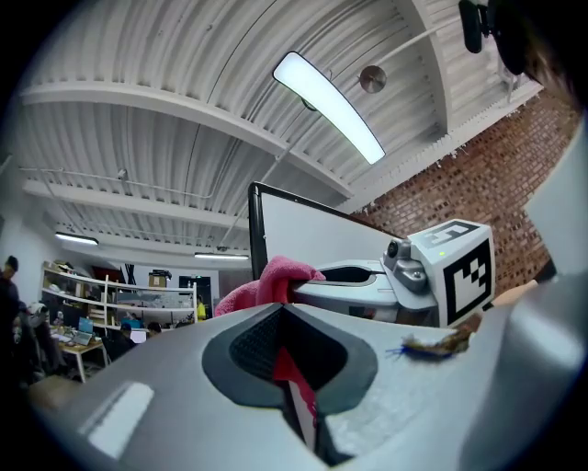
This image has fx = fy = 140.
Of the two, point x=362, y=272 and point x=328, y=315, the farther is point x=362, y=272.
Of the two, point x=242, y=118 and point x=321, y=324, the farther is point x=242, y=118.
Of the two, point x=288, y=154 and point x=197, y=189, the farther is point x=197, y=189.
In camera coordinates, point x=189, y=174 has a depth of 1.346 m.
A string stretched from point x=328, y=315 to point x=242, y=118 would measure 1.531 m.
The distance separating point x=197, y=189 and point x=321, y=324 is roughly 2.166 m.
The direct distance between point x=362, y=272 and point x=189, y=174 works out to 1.994 m.
